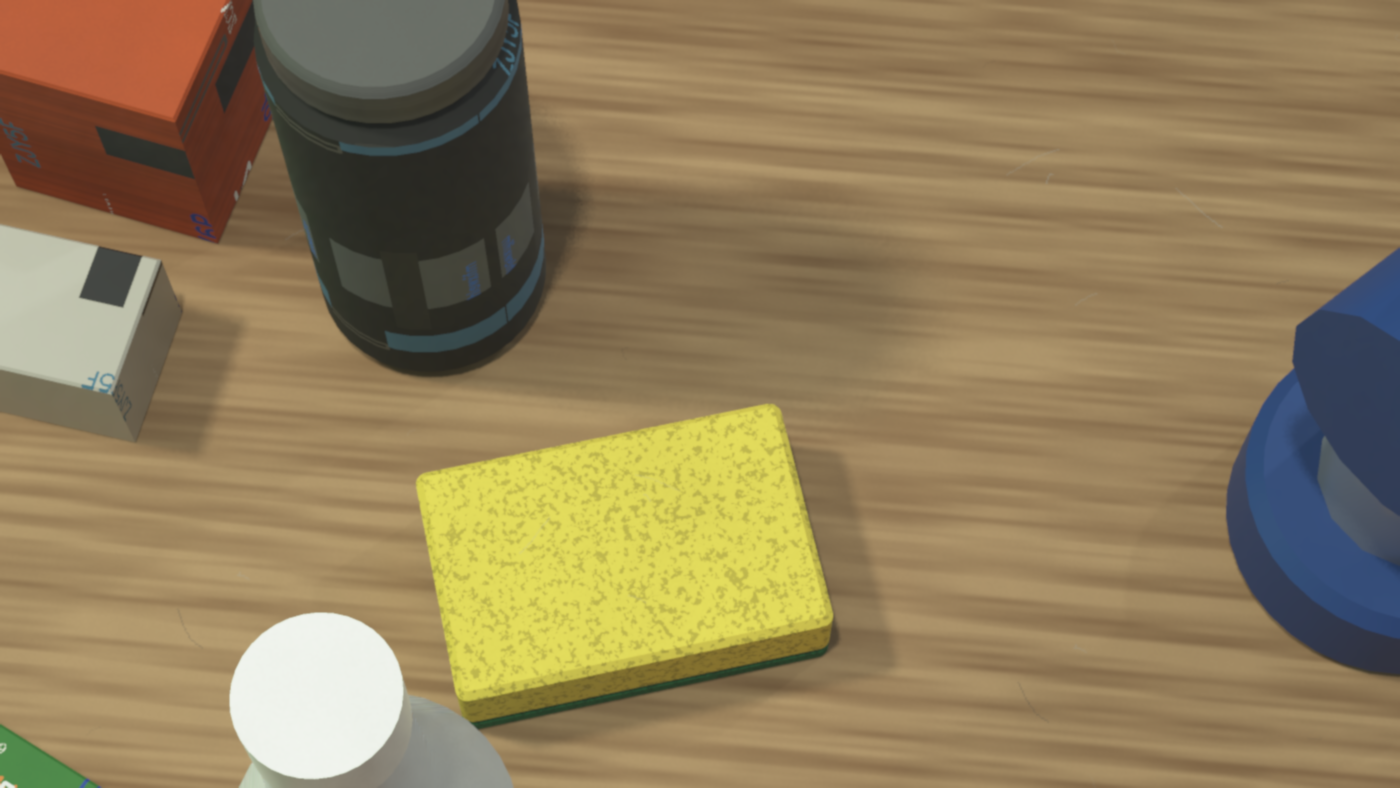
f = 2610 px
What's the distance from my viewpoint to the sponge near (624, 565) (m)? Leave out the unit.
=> 0.679
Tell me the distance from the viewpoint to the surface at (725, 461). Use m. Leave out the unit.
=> 0.691
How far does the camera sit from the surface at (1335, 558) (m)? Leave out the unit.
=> 0.673
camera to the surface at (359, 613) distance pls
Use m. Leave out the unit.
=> 0.702
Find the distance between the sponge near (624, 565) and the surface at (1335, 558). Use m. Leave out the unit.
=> 0.184
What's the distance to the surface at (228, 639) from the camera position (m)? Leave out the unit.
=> 0.699
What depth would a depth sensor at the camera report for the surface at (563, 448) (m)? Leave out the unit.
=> 0.692
